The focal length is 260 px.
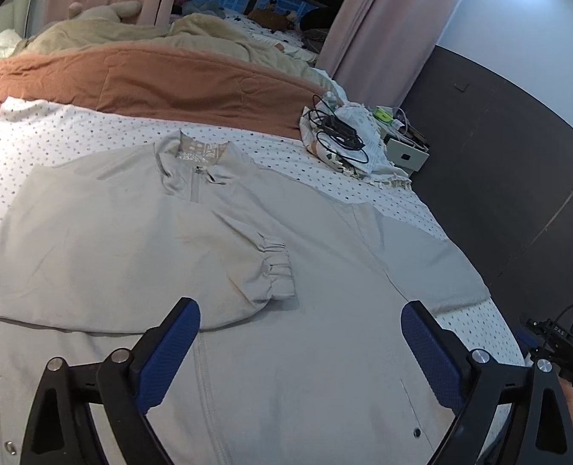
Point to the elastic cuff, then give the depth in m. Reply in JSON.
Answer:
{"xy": [276, 268], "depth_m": 0.325}

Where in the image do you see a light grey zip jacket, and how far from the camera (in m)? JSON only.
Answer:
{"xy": [299, 358], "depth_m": 0.275}

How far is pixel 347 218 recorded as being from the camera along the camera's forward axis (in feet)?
1.652

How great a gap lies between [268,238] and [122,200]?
23.0 cm

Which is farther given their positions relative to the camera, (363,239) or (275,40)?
(275,40)

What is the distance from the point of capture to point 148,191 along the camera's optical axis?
36.6 cm

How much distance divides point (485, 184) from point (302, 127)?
3.558 ft

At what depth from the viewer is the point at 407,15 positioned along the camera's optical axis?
103.1 cm

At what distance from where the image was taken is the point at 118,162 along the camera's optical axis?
381 mm

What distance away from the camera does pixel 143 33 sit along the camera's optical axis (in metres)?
0.696

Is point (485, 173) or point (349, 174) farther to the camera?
point (485, 173)

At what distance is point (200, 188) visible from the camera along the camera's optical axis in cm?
42.1

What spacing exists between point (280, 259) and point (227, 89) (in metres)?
0.529

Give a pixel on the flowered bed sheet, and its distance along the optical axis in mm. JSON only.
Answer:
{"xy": [86, 128], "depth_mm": 420}

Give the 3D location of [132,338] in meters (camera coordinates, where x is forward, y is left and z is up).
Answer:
(0.221, 0.160, -0.109)

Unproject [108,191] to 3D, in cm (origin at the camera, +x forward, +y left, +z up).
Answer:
(33.4, 27.4, 6.2)

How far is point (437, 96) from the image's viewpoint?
1324mm

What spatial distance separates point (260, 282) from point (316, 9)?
2.008 metres

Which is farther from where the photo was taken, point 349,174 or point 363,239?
point 349,174

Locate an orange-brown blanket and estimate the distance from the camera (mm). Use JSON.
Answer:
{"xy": [150, 81], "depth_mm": 512}

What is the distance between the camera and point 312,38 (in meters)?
1.439
